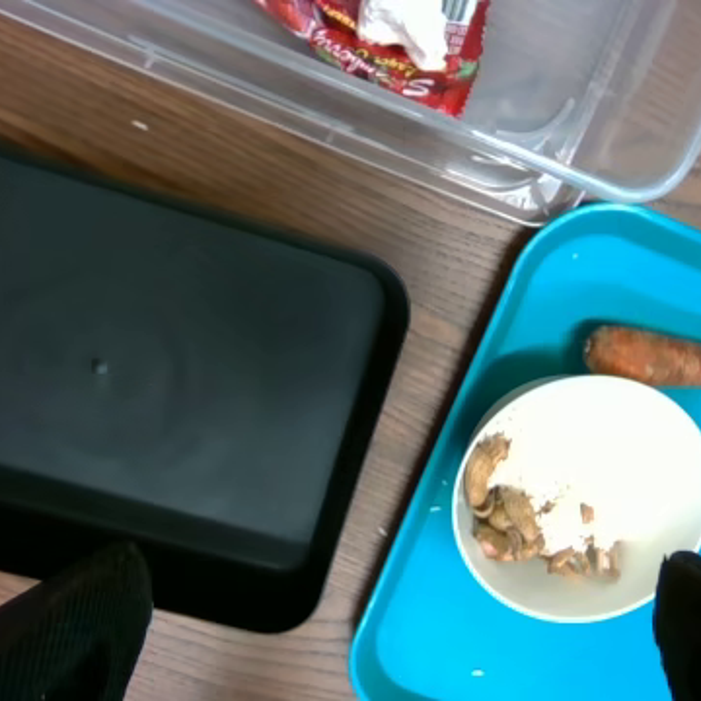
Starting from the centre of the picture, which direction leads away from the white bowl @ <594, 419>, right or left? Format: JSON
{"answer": "left"}
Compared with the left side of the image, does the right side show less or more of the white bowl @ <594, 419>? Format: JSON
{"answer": "more"}
